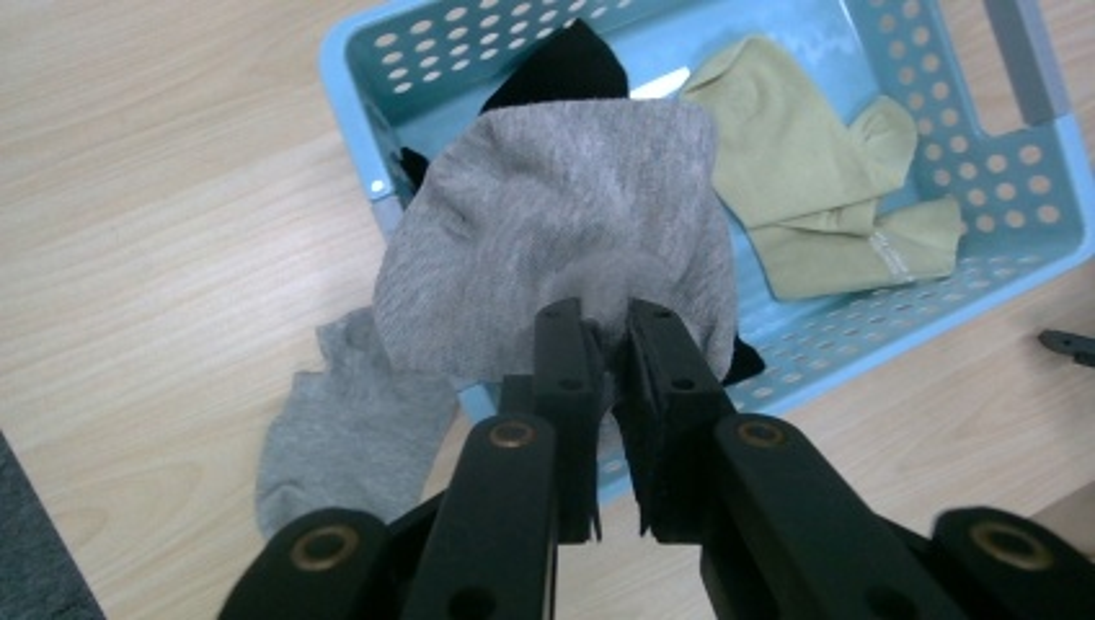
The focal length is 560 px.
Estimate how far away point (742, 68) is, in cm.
30.7
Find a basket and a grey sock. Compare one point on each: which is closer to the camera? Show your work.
Basket: pixel (419, 58), depth ≈ 24.7 cm
Grey sock: pixel (355, 435), depth ≈ 28.1 cm
Comparison: 24.7 < 28.1
Closer: basket
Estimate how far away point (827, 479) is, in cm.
6.2
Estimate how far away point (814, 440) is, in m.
0.332
